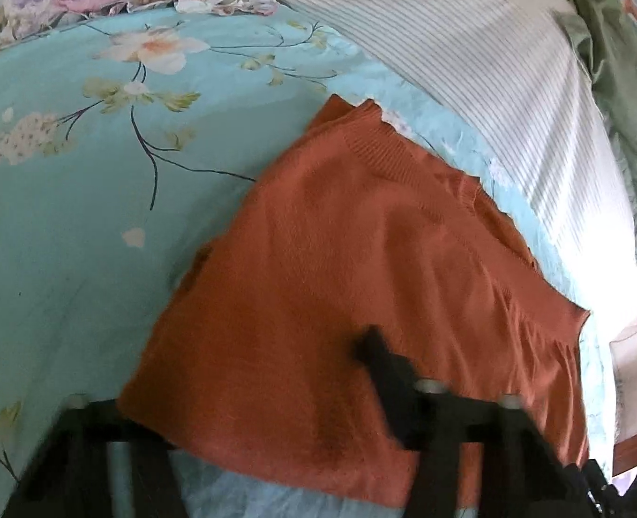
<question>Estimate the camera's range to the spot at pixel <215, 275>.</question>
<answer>10.2 centimeters</answer>
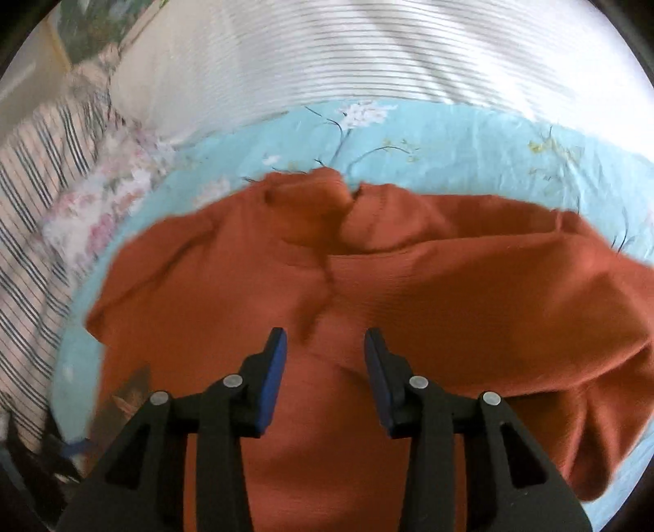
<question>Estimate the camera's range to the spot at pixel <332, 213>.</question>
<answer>21.5 centimeters</answer>
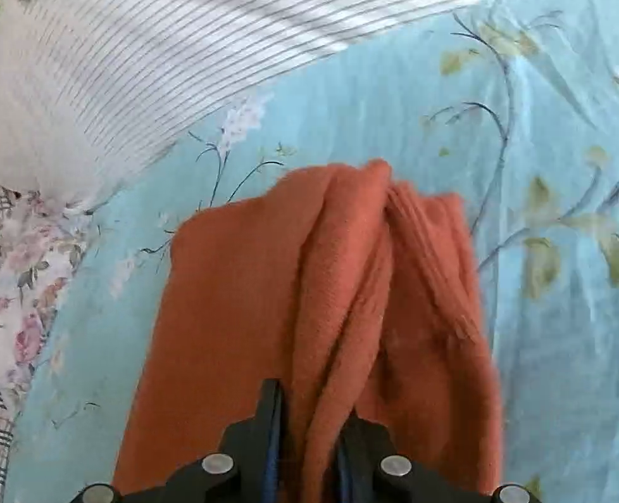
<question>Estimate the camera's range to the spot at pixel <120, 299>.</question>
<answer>40.6 centimeters</answer>
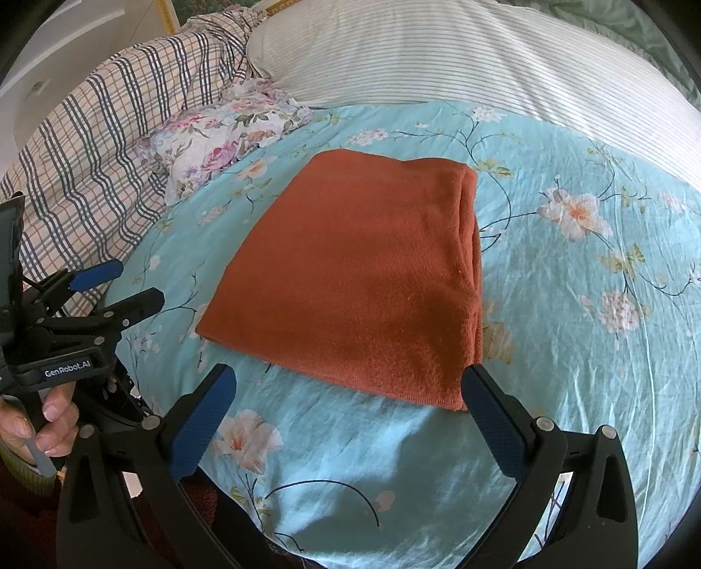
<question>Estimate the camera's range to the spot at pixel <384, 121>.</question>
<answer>45.7 centimeters</answer>
